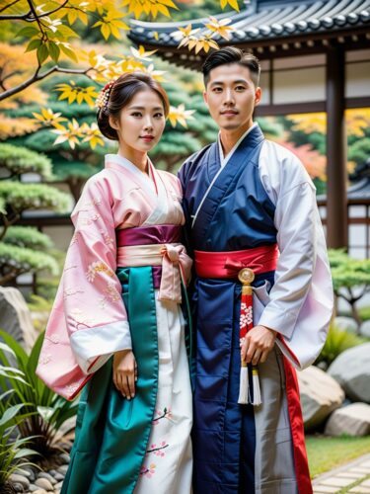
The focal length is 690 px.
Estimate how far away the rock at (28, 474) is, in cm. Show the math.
Opposite edges: (24, 466), (33, 481)
Actual span ≈ 10.7 cm
Span in pixels = √((33 - 24)² + (481 - 466)²) = 17 px
Distance from the camera = focal length · actual span / span in pixels = 690 · 10.7 / 17 = 434.3 cm
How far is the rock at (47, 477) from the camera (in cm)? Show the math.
Opposite edges: (39, 473), (57, 483)
Actual span ≈ 12.7 cm
Span in pixels = √((57 - 39)² + (483 - 473)²) = 21 px
Distance from the camera = focal length · actual span / span in pixels = 690 · 12.7 / 21 = 417.3 cm
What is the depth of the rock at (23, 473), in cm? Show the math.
Opposite edges: (15, 471), (31, 476)
Actual span ≈ 10.2 cm
Span in pixels = √((31 - 15)² + (476 - 471)²) = 17 px
Distance from the camera = focal length · actual span / span in pixels = 690 · 10.2 / 17 = 414.0 cm
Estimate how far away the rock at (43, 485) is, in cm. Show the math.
Opposite edges: (35, 480), (54, 489)
Actual span ≈ 12.2 cm
Span in pixels = √((54 - 35)² + (489 - 480)²) = 21 px
Distance from the camera = focal length · actual span / span in pixels = 690 · 12.2 / 21 = 400.9 cm
